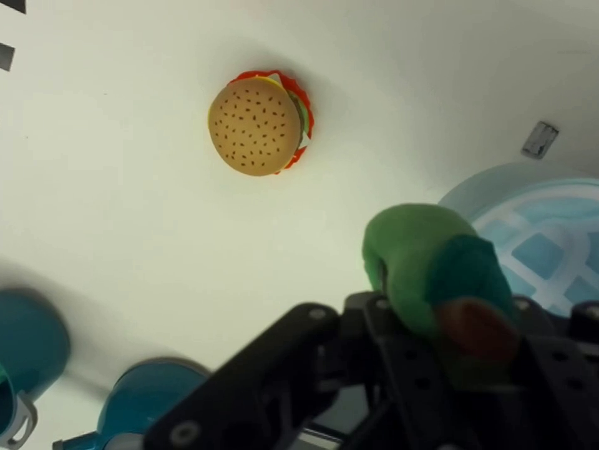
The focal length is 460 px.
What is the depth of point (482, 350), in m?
0.112
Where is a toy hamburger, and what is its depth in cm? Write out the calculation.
Pixel: (259, 114)
Edge pixels: (229, 84), (294, 162)
Span in pixels = √((294 − 229)² + (162 − 84)²) = 102 px
Actual span ≈ 7.0 cm
Distance = focal length × actual span / span in pixels = 460 × 7.0 / 102 = 31.6 cm
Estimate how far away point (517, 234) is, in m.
0.215
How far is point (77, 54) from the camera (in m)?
0.365
